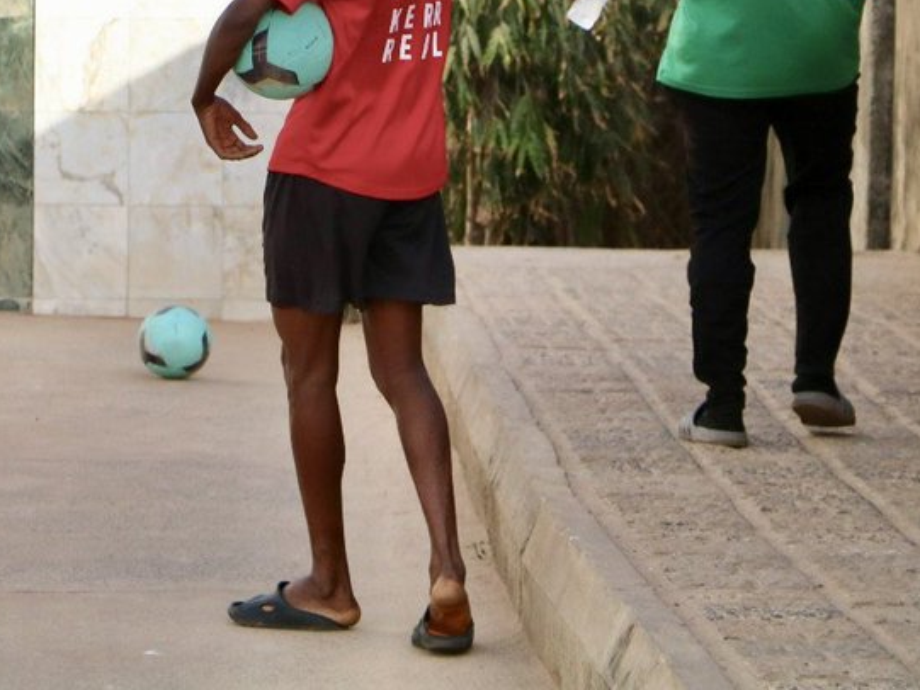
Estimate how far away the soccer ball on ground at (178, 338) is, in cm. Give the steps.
Endpoints: (174, 305), (174, 379)
Actual size ≈ 26.5 cm
Apparent size = 379 − 305 = 74 px
Focal length ≈ 5340 px
Depth = focal length × actual size / apparent size = 5340 × 26.5 / 74 = 1912.3 cm
